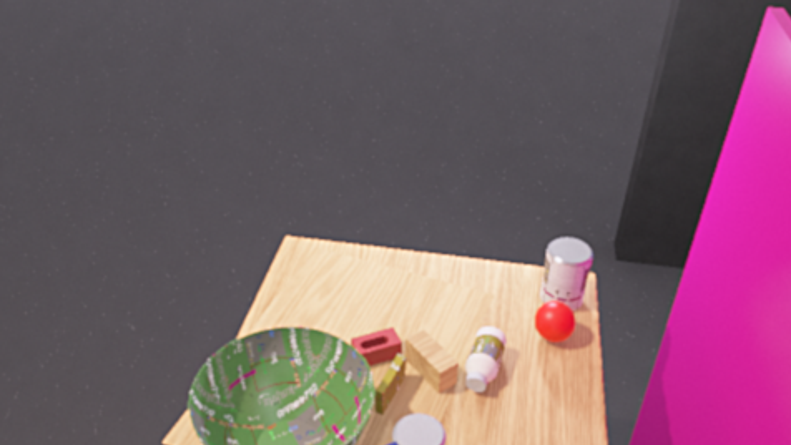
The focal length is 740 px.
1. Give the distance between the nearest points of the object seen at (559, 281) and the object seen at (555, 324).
3cm.
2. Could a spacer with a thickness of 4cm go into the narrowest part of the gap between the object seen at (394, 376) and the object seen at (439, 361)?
No.
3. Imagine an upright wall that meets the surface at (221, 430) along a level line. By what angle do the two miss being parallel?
39°.
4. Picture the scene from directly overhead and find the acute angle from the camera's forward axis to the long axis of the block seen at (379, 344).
67°.
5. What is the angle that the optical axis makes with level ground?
37°.
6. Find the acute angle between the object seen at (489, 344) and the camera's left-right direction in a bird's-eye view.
70°.
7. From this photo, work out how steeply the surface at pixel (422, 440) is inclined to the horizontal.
0°.
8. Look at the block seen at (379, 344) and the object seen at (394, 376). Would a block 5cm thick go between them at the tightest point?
No.
